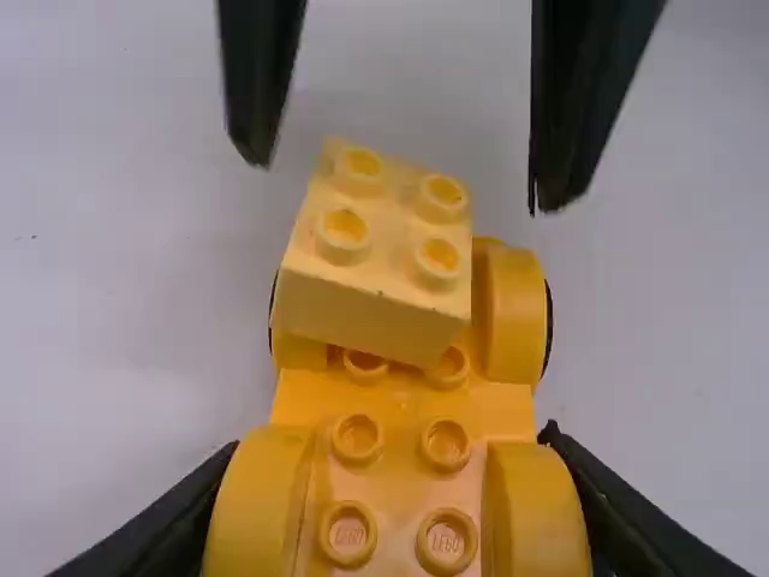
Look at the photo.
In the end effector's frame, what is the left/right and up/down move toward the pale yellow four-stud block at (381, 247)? Shift 0.1 inches left and 1.7 inches up.
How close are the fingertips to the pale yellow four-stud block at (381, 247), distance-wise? Estimated at 1.8 inches.
